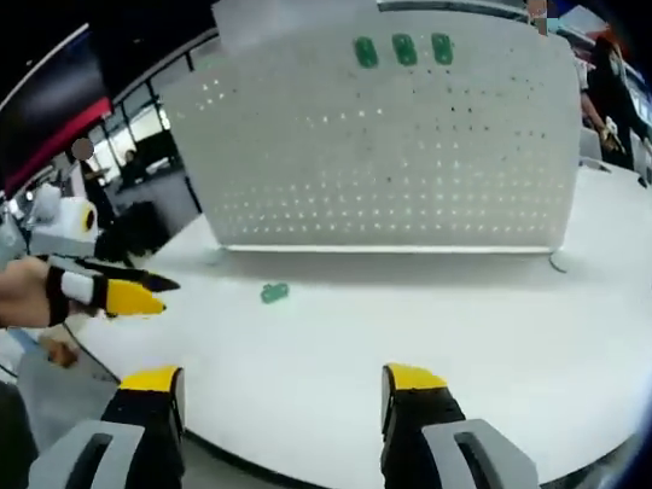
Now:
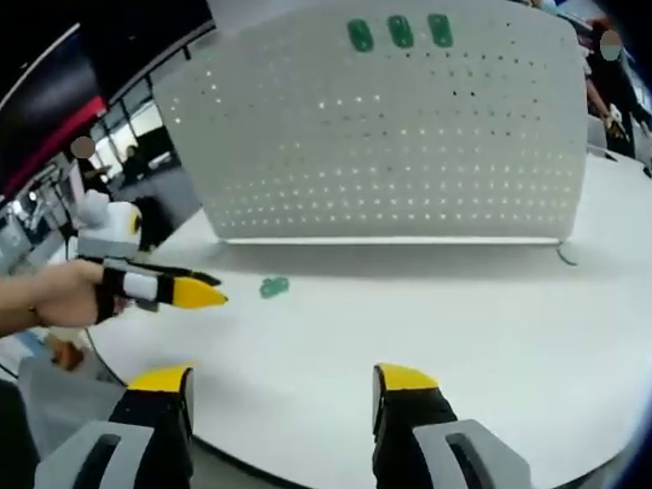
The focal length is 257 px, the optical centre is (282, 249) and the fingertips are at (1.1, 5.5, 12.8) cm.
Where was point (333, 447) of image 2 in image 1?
[337, 446]
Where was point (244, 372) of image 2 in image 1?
[246, 374]
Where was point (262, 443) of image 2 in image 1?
[265, 443]
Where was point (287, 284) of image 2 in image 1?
[287, 290]
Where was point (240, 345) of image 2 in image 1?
[242, 348]
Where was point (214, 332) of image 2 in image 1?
[215, 335]
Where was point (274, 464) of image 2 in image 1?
[278, 463]
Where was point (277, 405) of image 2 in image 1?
[279, 405]
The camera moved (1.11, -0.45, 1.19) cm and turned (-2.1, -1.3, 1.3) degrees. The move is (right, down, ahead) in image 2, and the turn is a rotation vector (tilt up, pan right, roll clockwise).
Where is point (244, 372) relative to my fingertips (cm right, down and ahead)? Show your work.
Same point in image 1: (246, 374)
Lens distortion: small
With the camera's turn undone = (246, 374) rotated by (2.1, 1.3, -1.3) degrees = (255, 363)
Shift in x = 255 - 244 = 11 px
Pixels from centre = 255 - 282 = -27 px
Depth = (focal length * move right - pixels from centre * move ahead) / shift = (257 * 1.11 - (-27) * 1.19) / 11 = (285.27 - (-32.13)) / 11 = 317.4 / 11 = 28.9 cm
Right of the camera: about -4.6 cm
Down from the camera: about 15.3 cm
Offset = (right, down, depth) - fingertips = (-4.6, 15.3, 28.9) - (1.1, 5.5, 12.8) = (-5.7, 9.8, 16.1) cm
Between the fingers? no
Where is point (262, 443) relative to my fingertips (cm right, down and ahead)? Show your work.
Same point in image 1: (265, 443)
Lens distortion: too large to triangulate
Depth by eye: about 20.3 cm
Right of the camera: about -2.0 cm
Down from the camera: about 19.6 cm
Offset = (right, down, depth) - fingertips = (-2.0, 19.6, 20.3) - (1.1, 5.5, 12.8) = (-3.1, 14.1, 7.5) cm
Between the fingers? no
